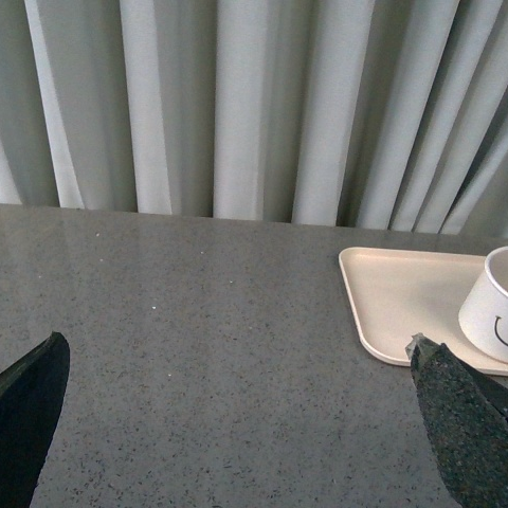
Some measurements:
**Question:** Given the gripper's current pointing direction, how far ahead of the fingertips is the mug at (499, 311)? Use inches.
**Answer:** 10.0 in more.

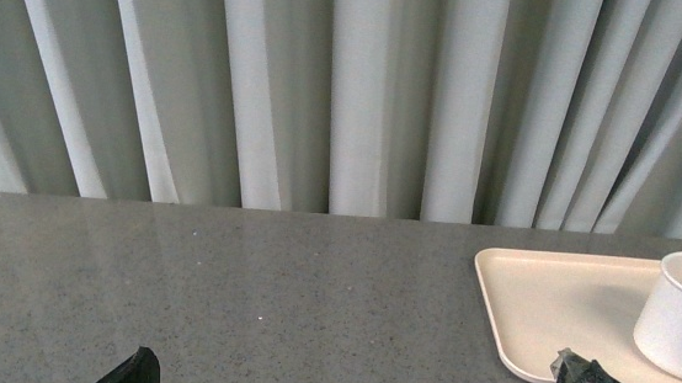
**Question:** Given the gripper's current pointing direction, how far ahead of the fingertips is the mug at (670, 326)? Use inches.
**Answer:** 9.8 in more.

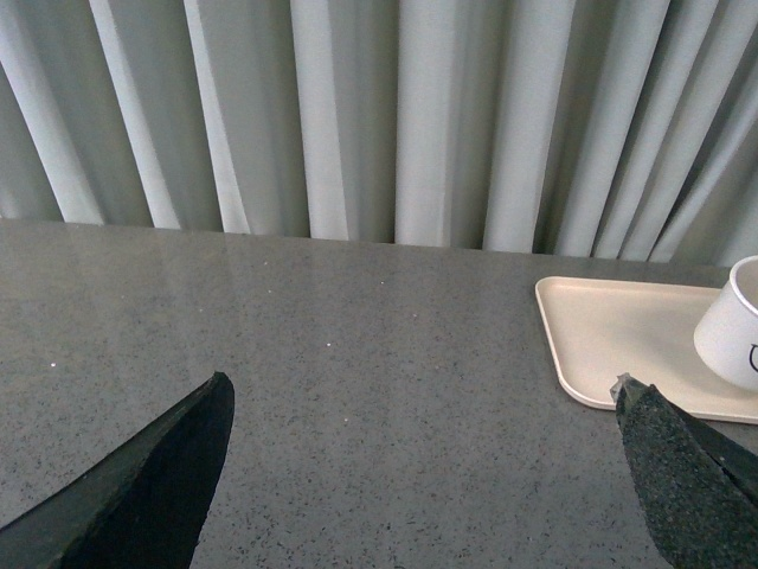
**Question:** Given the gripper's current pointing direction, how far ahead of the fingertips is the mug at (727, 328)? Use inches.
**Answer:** 9.8 in more.

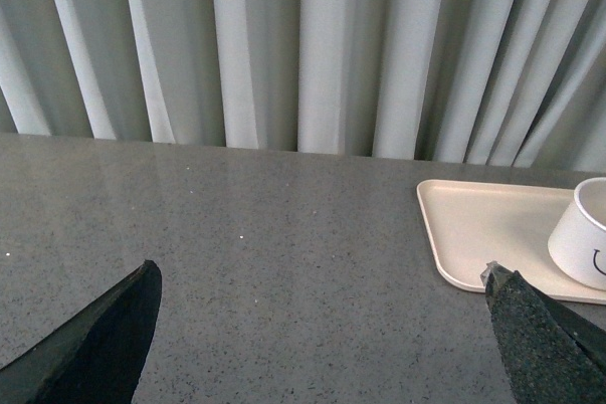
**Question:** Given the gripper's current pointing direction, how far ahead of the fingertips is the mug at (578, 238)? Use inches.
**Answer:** 9.8 in more.

